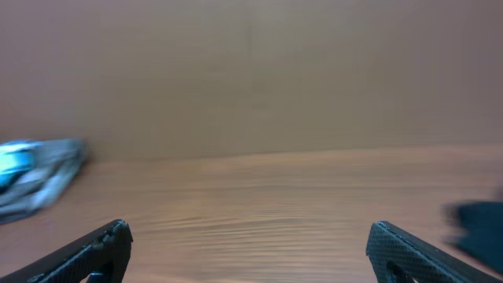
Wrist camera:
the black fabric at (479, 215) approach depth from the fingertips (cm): 20
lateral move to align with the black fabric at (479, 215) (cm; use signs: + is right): +31
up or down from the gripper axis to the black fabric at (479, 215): down
